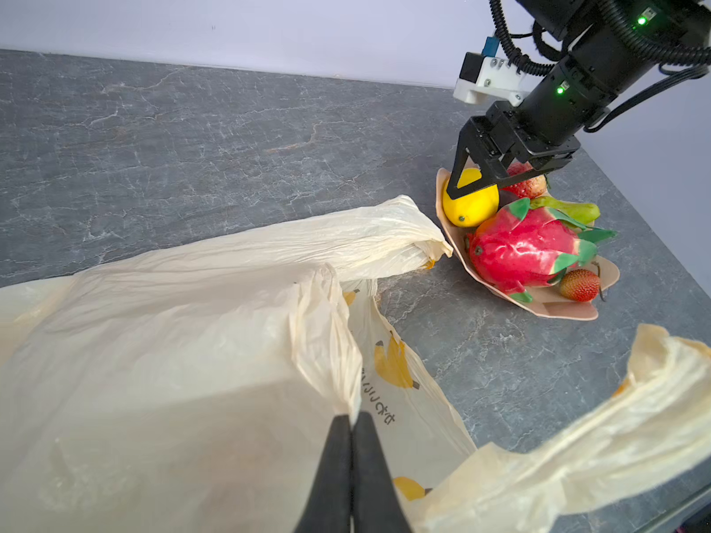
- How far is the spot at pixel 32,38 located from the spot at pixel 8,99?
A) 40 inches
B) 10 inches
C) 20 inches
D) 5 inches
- D
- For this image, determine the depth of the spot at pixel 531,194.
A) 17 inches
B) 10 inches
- A
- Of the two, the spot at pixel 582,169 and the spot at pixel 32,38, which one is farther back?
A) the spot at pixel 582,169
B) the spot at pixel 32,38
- A
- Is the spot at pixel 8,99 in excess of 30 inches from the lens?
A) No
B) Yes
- A
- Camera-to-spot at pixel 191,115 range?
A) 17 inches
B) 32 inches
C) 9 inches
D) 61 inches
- A
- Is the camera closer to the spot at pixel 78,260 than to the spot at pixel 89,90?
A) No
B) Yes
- B
